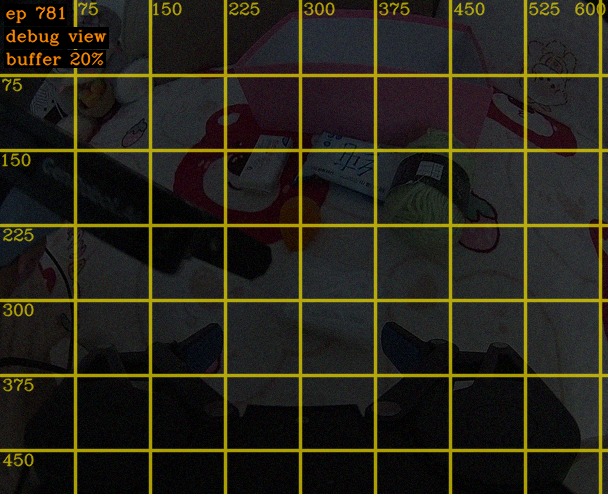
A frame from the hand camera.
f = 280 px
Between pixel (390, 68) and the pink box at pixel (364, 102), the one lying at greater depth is the pink box at pixel (364, 102).
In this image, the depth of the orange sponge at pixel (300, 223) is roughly 0.266m.
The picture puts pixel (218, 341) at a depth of 0.122m.
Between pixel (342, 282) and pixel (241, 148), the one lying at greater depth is pixel (241, 148).
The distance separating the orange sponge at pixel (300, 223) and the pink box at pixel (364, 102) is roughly 0.154m.
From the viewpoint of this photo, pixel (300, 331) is 0.240m away.
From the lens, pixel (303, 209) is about 0.266m away.
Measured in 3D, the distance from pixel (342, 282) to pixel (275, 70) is 0.236m.
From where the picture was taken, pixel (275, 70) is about 0.258m away.
